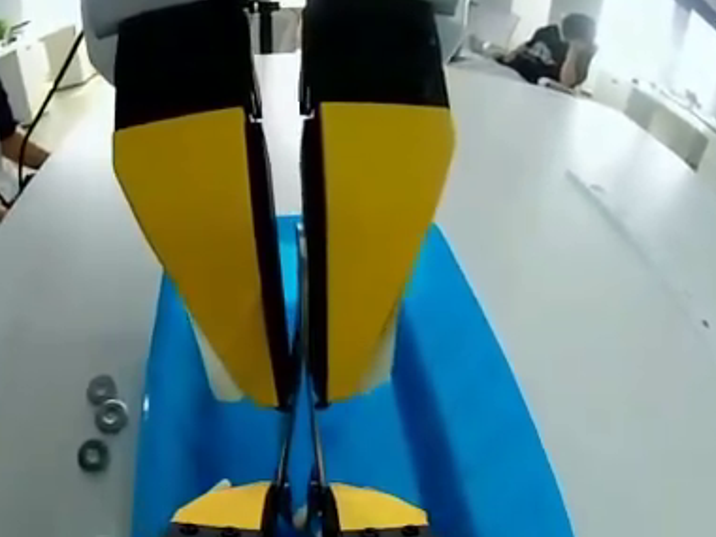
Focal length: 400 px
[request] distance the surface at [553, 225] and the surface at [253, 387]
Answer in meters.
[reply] ~0.319 m
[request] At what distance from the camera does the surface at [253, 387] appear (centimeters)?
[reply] ~5.8 cm
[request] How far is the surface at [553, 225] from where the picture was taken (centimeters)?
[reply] ~31.2 cm
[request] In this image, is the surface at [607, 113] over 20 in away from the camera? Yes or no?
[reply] yes
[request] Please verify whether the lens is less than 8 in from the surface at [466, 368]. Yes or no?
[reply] yes
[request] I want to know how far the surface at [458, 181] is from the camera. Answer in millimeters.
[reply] ~340 mm
